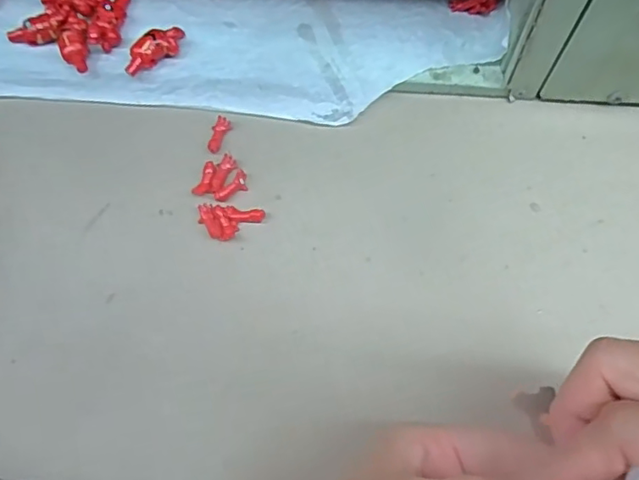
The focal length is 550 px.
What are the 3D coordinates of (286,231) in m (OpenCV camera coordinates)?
(-0.019, -0.005, 0.318)

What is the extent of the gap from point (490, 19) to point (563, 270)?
0.517ft

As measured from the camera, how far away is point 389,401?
0.29 meters

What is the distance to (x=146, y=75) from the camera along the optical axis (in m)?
0.34

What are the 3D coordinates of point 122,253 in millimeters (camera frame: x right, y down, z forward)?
(-113, 8, 316)

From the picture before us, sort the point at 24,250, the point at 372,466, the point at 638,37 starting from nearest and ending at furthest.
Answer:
the point at 372,466, the point at 638,37, the point at 24,250

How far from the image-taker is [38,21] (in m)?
0.34

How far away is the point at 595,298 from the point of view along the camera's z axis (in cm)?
29.9

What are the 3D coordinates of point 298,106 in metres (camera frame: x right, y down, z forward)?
(-0.013, -0.082, 0.339)

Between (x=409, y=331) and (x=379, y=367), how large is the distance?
0.084ft

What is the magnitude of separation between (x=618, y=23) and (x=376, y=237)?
0.530 ft

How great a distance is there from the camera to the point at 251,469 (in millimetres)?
278

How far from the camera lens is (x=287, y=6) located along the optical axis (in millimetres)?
347

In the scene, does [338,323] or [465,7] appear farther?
[465,7]

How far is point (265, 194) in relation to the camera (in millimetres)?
324

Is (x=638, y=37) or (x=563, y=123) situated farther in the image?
(x=563, y=123)

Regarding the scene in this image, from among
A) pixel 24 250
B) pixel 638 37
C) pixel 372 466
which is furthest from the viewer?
pixel 24 250

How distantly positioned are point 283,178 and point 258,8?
113mm

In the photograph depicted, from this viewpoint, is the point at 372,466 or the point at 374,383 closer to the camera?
the point at 372,466

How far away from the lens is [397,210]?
31.8 centimetres

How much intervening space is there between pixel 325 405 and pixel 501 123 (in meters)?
0.20

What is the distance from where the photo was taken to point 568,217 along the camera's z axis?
1.037ft

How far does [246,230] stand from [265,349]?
0.07 meters
